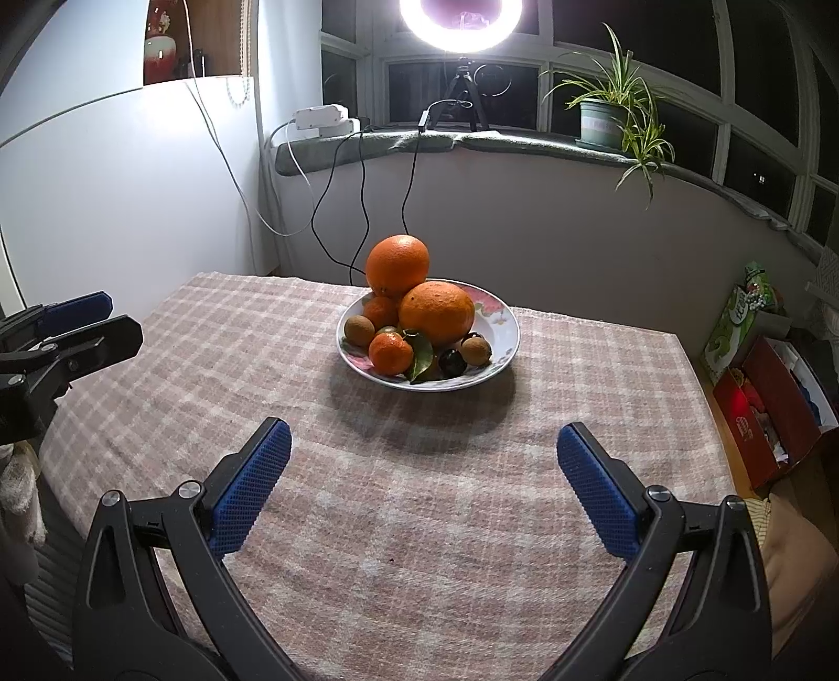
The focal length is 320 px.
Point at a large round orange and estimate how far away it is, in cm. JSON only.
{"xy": [435, 308], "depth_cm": 28.5}
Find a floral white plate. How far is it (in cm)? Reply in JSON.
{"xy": [496, 322], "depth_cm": 32.9}
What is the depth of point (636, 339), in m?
0.34
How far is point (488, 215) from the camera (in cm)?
60.8
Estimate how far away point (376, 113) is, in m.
1.15
